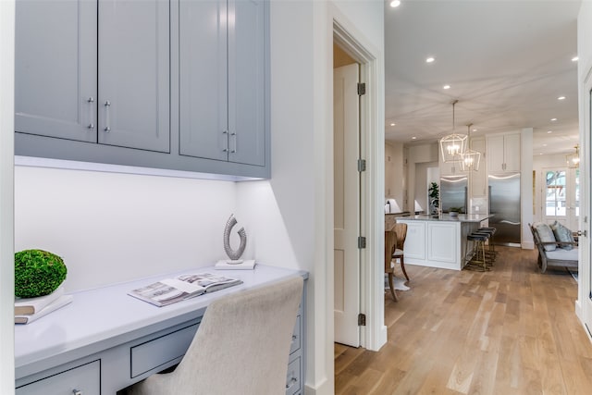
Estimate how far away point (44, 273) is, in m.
1.110
